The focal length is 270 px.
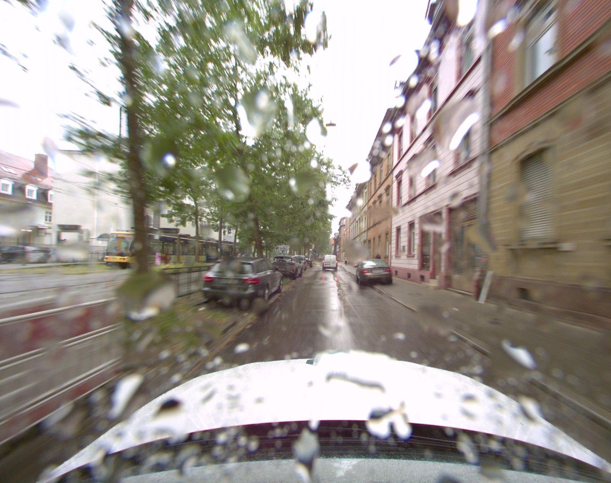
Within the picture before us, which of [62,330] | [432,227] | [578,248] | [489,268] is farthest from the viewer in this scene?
[432,227]

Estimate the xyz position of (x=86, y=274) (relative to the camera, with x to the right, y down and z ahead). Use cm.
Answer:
(-1344, 208, 1762)

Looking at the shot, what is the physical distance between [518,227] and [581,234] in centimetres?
185

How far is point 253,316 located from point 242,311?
590mm

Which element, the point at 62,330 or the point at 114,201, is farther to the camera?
the point at 114,201

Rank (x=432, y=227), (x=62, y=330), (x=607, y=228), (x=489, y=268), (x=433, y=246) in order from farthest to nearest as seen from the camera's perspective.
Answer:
1. (x=432, y=227)
2. (x=433, y=246)
3. (x=489, y=268)
4. (x=607, y=228)
5. (x=62, y=330)

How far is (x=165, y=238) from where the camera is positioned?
83.0 ft

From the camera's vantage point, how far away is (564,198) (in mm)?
5329

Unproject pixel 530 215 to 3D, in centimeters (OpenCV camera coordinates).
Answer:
(571, -66, 649)

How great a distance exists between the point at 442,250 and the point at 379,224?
46.0 feet

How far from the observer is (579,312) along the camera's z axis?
15.5 feet

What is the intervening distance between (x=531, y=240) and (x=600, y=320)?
2.55 meters

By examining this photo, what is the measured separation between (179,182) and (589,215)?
8.32 meters

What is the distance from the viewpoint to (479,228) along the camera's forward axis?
826 cm

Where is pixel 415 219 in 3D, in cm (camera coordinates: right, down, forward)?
(618, -122, 1481)

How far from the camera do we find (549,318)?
530 centimetres

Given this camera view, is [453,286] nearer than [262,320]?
No

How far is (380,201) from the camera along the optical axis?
82.8ft

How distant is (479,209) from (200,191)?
819 centimetres

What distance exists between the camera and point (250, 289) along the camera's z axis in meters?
7.54

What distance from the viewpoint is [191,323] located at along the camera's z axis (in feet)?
18.5

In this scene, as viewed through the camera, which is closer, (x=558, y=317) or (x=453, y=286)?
(x=558, y=317)

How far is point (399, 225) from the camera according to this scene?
58.9 feet
